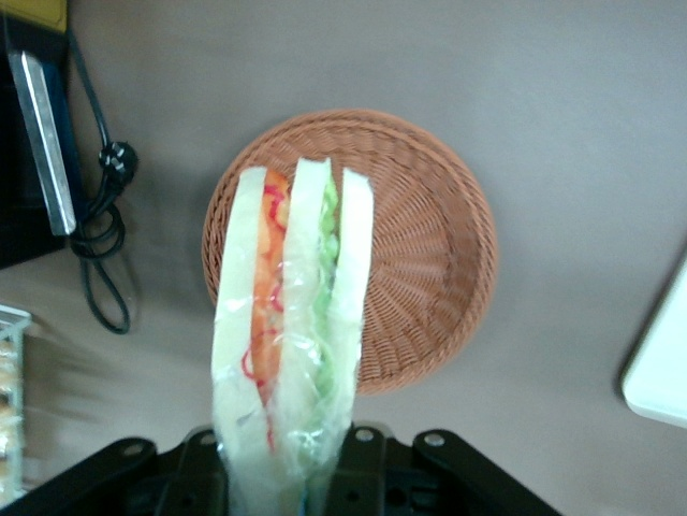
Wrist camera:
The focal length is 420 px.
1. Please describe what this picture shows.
A gripper holds a transparently wrapped sandwich above a round brown basket on a grey surface, with a black cable and parts of other objects near the edges.
2. Taking depth into account, what's the distance between pixel <521, 392> and pixel <142, 468>?
48.6 cm
3. Estimate, in the real 3D scene, the distance from pixel <151, 448> to the point seen at <290, 333>.
5.0 cm
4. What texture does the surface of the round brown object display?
It displays a woven, wicker-like texture.
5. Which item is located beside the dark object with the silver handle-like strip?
A black cable with a plug is located beside it.
